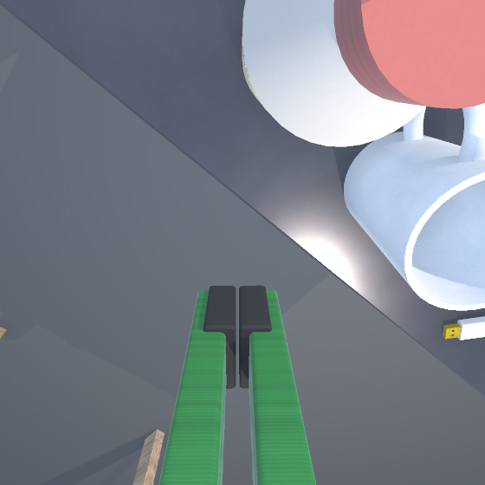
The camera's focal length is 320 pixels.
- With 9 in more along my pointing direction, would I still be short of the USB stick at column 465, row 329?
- No.
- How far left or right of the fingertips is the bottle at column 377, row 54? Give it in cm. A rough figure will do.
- About 2 cm right, I think.
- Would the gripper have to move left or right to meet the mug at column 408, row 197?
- Looks like right.
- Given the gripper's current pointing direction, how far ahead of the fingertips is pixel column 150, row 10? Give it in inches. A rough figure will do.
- Roughly 5 in ahead of the tips.
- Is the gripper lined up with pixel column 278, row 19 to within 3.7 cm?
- No.
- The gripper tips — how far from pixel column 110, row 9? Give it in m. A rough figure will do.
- It's 0.18 m.
